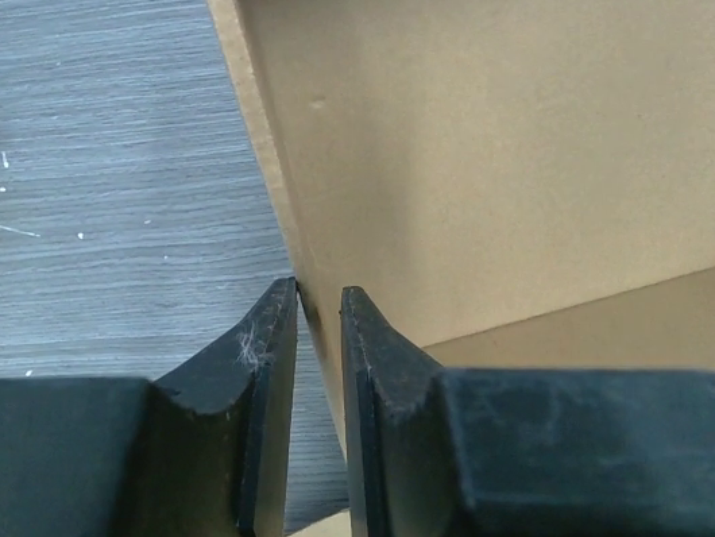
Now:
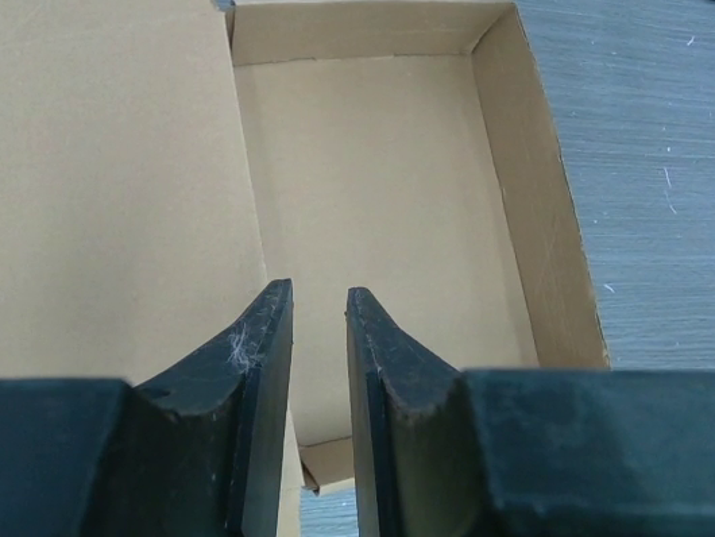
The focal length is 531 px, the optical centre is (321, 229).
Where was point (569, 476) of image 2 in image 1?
on the gripper
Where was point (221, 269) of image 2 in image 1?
hidden
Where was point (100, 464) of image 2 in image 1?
on the gripper
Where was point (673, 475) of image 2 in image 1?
on the gripper
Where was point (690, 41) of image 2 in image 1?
out of view
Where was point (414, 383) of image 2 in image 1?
on the gripper
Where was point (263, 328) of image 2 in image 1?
on the gripper
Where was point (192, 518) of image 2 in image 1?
on the gripper
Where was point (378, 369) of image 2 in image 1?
on the gripper
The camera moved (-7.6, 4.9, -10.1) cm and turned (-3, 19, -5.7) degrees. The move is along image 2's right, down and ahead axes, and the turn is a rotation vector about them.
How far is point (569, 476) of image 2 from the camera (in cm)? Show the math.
Match in image 1: it moves with the camera, so can't triangulate
Estimated depth ≈ 3.1 cm
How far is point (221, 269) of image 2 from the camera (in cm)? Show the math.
Match in image 1: hidden, so can't triangulate
Estimated depth ≈ 25.7 cm
